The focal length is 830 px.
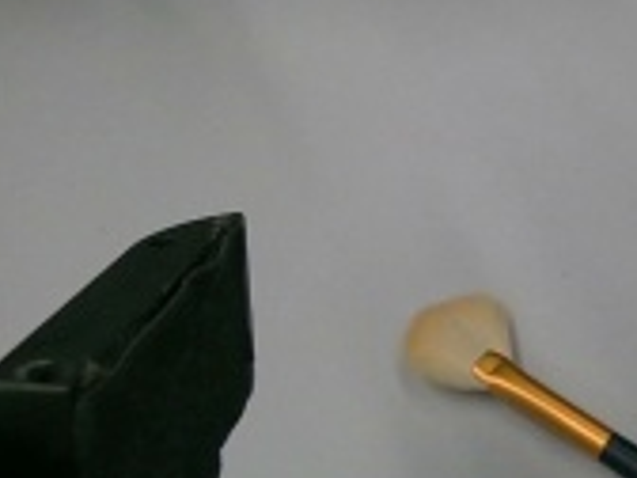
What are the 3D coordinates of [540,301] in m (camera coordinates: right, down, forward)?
(0.056, 0.016, 0.204)

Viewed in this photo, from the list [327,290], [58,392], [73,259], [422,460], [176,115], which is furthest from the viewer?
[176,115]

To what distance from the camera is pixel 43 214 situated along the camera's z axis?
265mm

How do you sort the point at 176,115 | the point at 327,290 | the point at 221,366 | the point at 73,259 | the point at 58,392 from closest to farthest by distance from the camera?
the point at 58,392 → the point at 221,366 → the point at 327,290 → the point at 73,259 → the point at 176,115

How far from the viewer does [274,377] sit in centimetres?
21.2

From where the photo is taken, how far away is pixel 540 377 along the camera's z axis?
7.57 inches

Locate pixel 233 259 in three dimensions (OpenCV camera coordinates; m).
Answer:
(-0.009, 0.002, 0.091)

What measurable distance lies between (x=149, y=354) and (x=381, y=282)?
147 millimetres

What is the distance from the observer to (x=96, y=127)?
28.3cm

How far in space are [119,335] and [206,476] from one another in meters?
0.02

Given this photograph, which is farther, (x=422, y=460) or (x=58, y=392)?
(x=422, y=460)

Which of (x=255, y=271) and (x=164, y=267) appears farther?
(x=255, y=271)

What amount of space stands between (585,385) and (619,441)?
20 millimetres

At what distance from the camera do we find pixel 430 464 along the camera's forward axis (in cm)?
18.8

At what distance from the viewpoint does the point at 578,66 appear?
9.73 inches

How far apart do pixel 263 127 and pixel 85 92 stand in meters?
0.07

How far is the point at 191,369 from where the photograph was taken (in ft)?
0.27

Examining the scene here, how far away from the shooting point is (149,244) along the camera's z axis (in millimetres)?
92

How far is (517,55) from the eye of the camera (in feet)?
0.84

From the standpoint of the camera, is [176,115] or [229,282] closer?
[229,282]

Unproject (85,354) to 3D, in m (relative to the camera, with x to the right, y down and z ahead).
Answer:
(-0.018, 0.009, 0.072)
